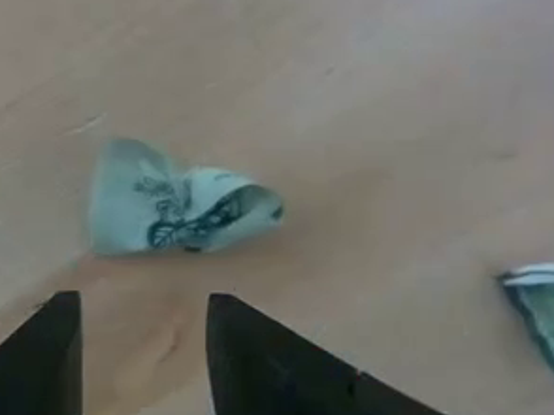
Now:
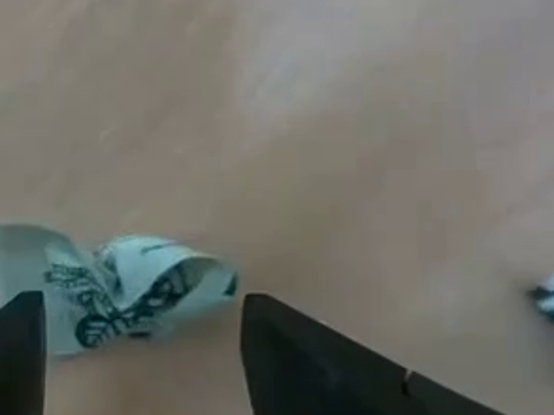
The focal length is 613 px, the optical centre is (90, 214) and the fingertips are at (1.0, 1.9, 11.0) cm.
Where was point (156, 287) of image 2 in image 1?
[218, 207]
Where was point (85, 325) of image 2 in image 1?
[156, 228]
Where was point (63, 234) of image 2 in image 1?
[158, 152]
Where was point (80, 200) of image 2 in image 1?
[177, 129]
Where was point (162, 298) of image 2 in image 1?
[220, 217]
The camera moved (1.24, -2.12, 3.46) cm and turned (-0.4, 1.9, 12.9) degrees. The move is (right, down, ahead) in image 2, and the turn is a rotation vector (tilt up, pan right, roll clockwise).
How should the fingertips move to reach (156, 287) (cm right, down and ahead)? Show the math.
Match in image 1: (218, 207)
Lens distortion: small
Corrected for the turn = (218, 207) rotated by (0.4, -1.9, -12.9) degrees = (192, 177)
Disparity in y = 177 - 287 = -110 px
Pixels from centre = 177 - 214 = -37 px
Depth = (focal length * move down - pixels from centre * move ahead) / disparity = (613 * (-2.12) - (-37) * 3.46) / (-110) = (-1299.56 - (-128.02)) / (-110) = -1171.54 / (-110) = 10.7 cm
Right of the camera = (x - centre x) * depth / focal length = (156 - 90) * 10.7 / 613 = 1.2 cm
Down from the camera = (y - centre y) * depth / focal length = (287 - 214) * 10.7 / 613 = 1.3 cm
From the fingertips = (right, down, depth) - fingertips = (1.2, 1.3, 10.7) - (1.0, 1.9, 11.0) = (0.2, -0.6, -0.3) cm
Between the fingers? yes
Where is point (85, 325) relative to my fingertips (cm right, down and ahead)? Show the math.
Match in image 1: (156, 228)
Lens distortion: small
Corrected for the turn = (156, 228) rotated by (0.4, -1.9, -12.9) degrees = (137, 211)
Disparity in y = 211 - 325 = -114 px
Pixels from centre = 211 - 214 = -3 px
Depth = (focal length * move down - pixels from centre * move ahead) / disparity = (613 * (-2.12) - (-3) * 3.46) / (-114) = (-1299.56 - (-10.38)) / (-114) = -1289.18 / (-114) = 11.3 cm
Right of the camera = (x - centre x) * depth / focal length = (85 - 90) * 11.3 / 613 = -0.1 cm
Down from the camera = (y - centre y) * depth / focal length = (325 - 214) * 11.3 / 613 = 2.0 cm
From the fingertips = (right, down, depth) - fingertips = (-0.1, 2.0, 11.3) - (1.0, 1.9, 11.0) = (-1.1, 0.1, 0.3) cm
Between the fingers? yes
